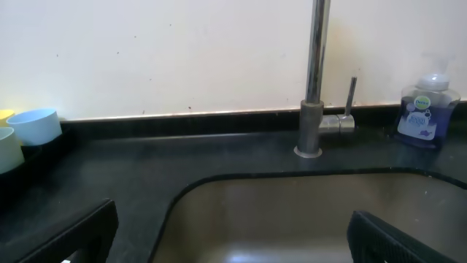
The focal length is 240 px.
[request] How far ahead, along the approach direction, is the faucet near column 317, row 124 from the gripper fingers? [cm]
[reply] 25.7 centimeters
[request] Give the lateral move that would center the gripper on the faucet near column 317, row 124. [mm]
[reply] 113 millimeters right
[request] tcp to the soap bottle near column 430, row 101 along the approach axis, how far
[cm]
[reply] 27.1 centimeters
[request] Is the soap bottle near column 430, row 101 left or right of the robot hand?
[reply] right
